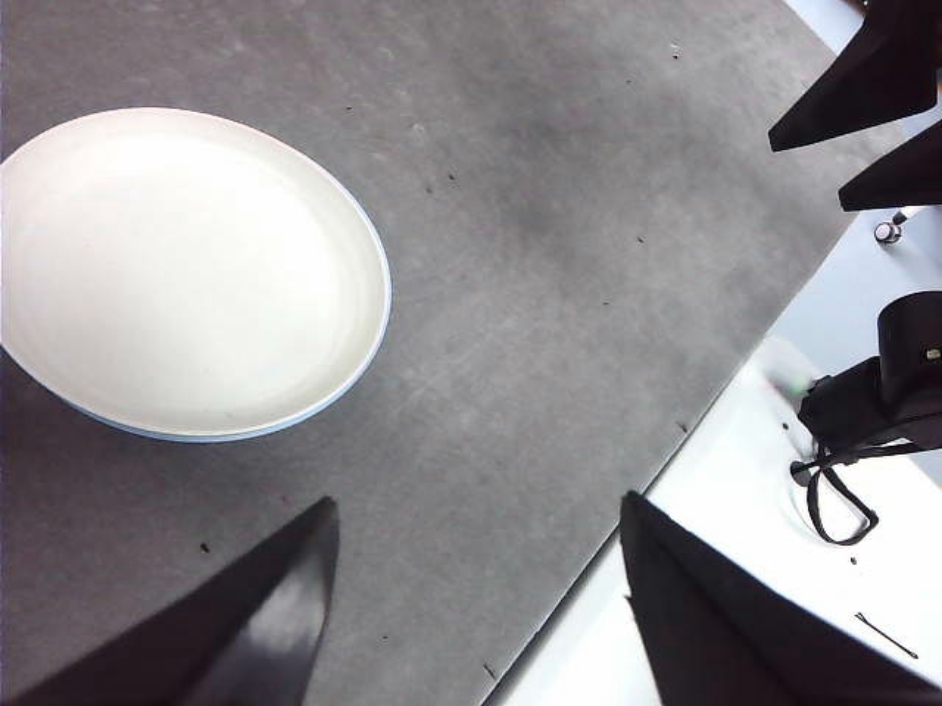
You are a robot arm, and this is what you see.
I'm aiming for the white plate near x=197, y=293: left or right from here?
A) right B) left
B)

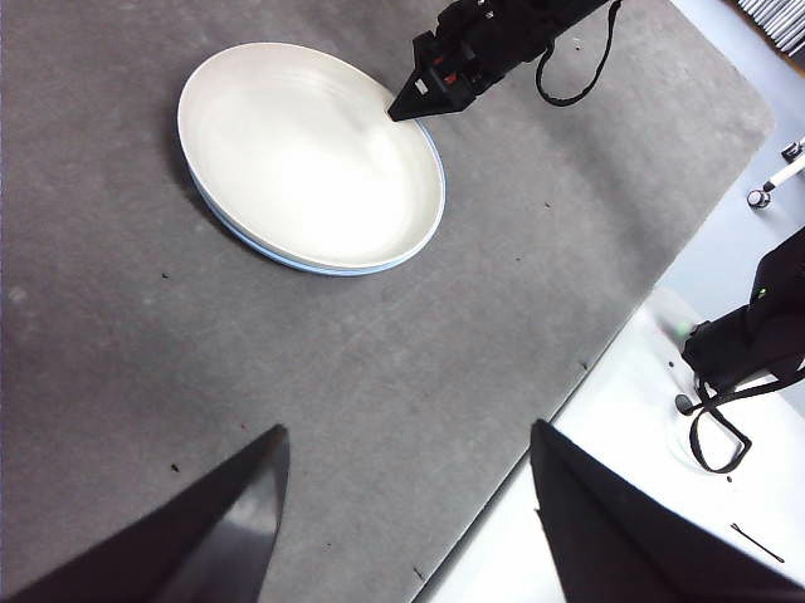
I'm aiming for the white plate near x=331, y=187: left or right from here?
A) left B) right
A)

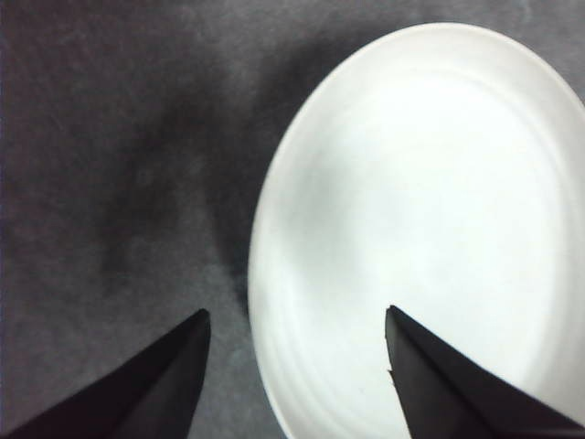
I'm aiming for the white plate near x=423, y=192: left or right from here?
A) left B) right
B)

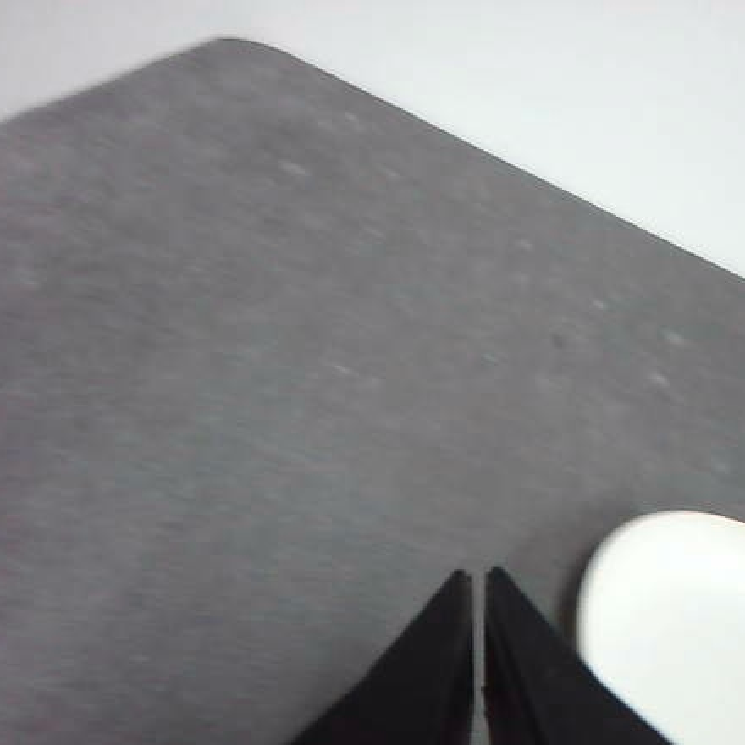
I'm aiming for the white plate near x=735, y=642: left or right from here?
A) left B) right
B)

